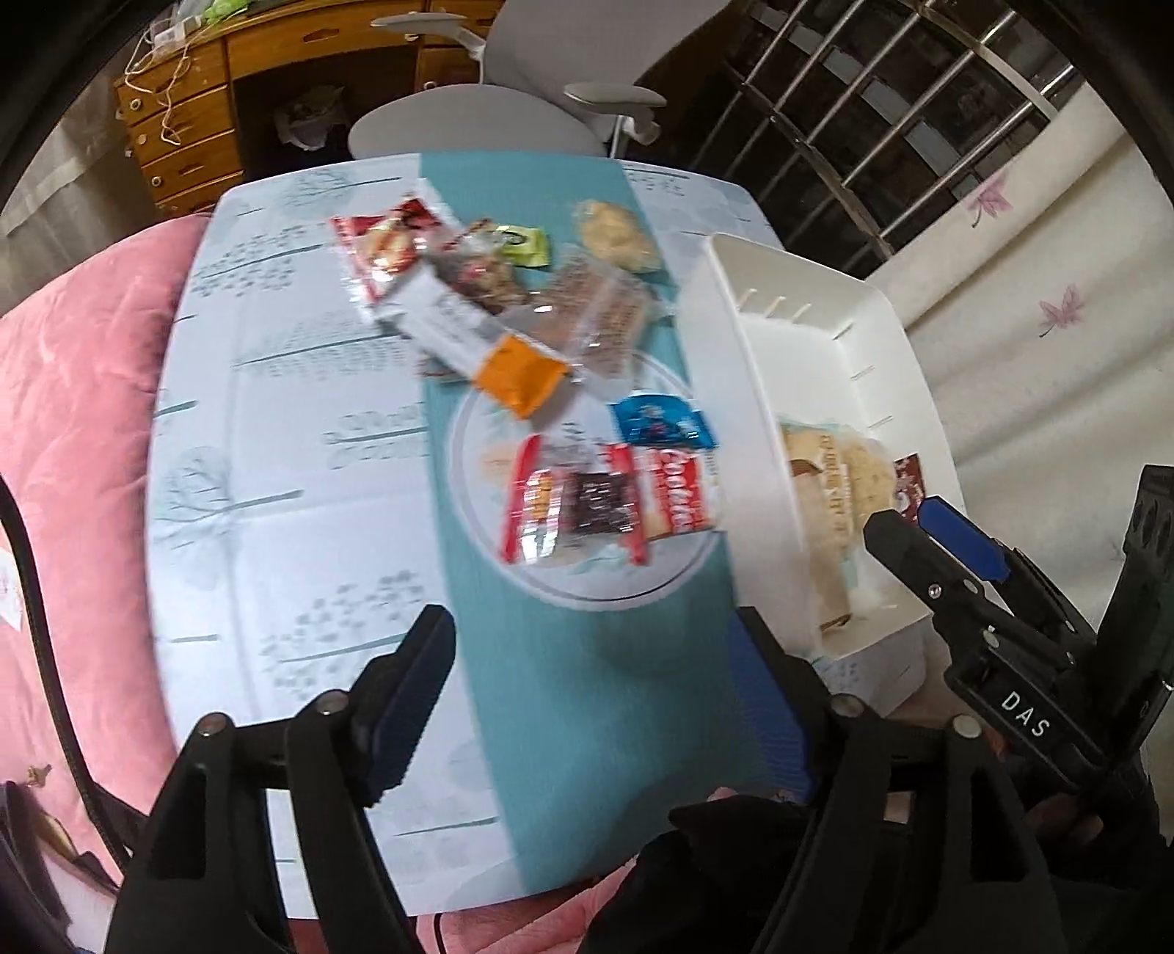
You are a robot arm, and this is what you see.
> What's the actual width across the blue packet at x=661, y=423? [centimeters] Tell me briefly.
roughly 4.1 centimeters
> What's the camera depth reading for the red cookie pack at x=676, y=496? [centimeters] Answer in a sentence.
It's 30.7 centimeters away.
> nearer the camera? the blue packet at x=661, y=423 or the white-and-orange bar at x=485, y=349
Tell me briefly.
Should be the white-and-orange bar.
